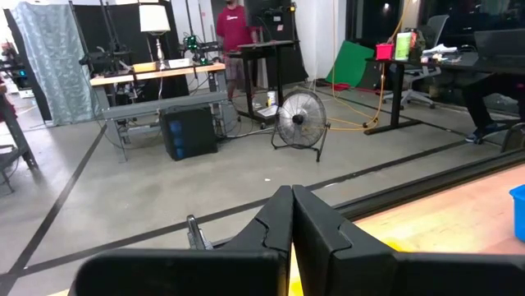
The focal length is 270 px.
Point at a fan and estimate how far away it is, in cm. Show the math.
Location: (301, 123)
Endpoints: (294, 147), (311, 91)
Span in the image = √((311 - 294)² + (147 - 91)²) = 59 px
Physical span ≈ 51.4 cm
Distance = focal length · physical span / span in the image = 270 · 51.4 / 59 = 235.2 cm
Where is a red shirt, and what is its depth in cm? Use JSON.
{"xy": [234, 31], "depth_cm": 298.1}
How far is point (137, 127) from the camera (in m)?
2.872
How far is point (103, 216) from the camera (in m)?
1.821
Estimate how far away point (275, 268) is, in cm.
3.5
